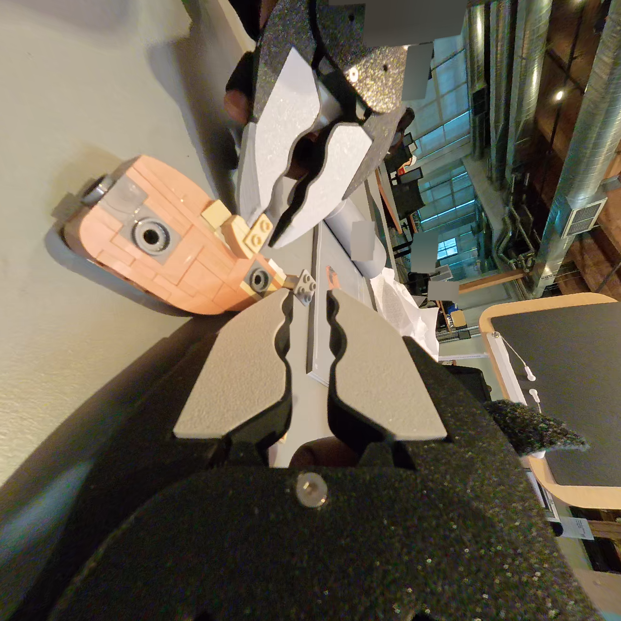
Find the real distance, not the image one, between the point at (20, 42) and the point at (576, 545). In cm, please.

Around 744.1 cm.

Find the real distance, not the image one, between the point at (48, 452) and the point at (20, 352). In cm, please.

Around 2.8 cm.

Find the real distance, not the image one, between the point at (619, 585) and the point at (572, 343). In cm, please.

Around 703.4 cm.

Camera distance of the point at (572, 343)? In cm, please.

Around 46.8 cm.

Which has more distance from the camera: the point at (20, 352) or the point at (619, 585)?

The point at (619, 585).

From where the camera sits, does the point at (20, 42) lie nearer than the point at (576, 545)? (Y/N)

Y.

